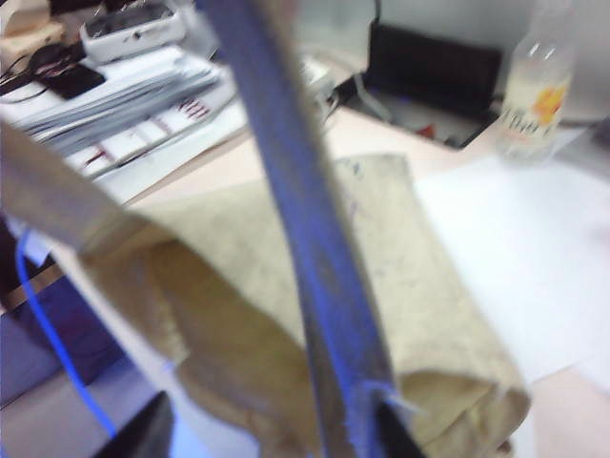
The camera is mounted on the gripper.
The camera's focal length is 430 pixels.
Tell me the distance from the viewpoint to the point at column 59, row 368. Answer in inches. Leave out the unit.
50.3
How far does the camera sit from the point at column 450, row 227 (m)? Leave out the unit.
0.488
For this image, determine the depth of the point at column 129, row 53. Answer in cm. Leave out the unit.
74.3
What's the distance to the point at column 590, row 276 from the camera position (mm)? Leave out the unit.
419
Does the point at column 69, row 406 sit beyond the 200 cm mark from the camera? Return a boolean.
false
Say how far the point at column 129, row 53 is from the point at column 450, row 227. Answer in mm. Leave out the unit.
608
